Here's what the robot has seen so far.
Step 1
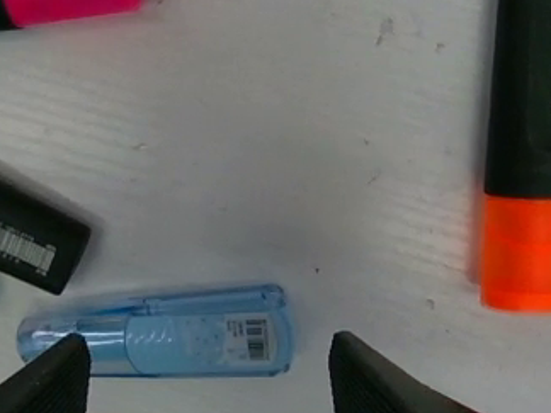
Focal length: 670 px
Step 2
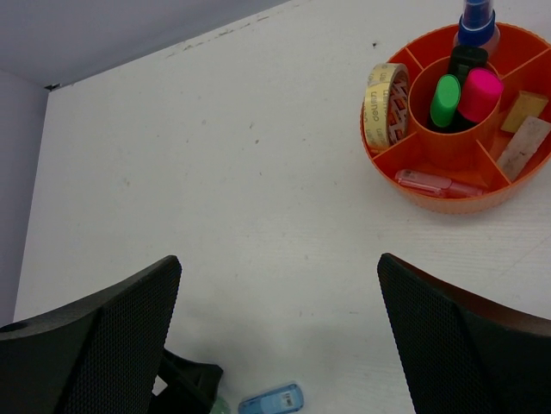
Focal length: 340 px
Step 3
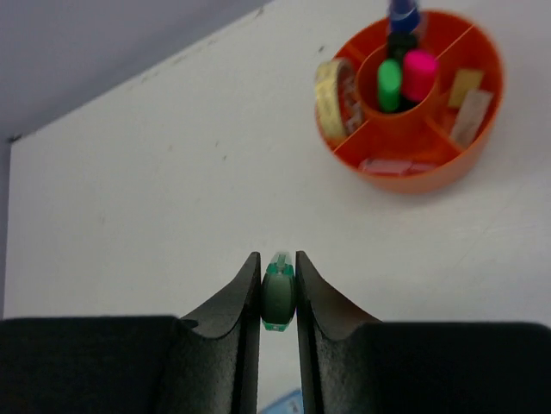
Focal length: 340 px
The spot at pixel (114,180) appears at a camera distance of 57.4 centimetres.
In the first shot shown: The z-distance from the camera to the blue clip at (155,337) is 19.0 centimetres.
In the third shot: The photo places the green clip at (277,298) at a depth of 11.4 centimetres.
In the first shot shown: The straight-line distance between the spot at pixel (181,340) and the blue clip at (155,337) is 0.8 centimetres.
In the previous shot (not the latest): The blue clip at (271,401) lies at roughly 37.9 centimetres from the camera.
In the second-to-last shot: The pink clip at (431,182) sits 30.6 centimetres from the camera.
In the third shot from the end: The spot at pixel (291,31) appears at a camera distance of 17.6 centimetres.
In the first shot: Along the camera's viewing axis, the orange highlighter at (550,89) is 16.5 centimetres out.
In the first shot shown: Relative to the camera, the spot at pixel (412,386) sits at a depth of 11.2 centimetres.
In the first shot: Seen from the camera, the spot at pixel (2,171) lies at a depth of 18.9 centimetres.
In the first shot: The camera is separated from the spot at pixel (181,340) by 18.9 centimetres.
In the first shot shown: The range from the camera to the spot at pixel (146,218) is 19.2 centimetres.
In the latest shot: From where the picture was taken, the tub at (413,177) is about 26.8 centimetres away.
